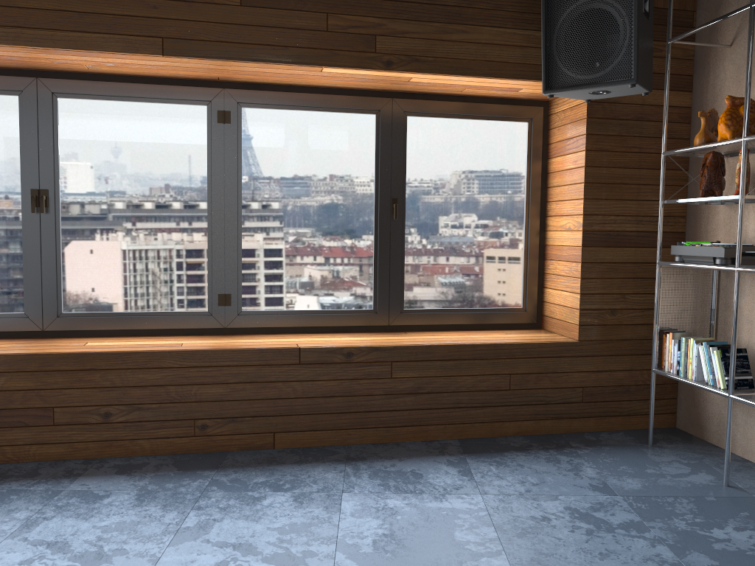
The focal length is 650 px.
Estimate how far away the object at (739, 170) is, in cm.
307.4
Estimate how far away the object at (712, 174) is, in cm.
327.0
